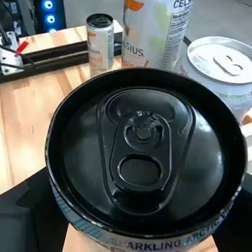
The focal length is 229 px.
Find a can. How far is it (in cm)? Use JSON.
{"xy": [144, 151], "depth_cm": 7.5}
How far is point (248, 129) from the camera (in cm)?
27.8
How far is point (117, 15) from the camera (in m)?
2.45
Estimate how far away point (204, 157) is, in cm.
7.9
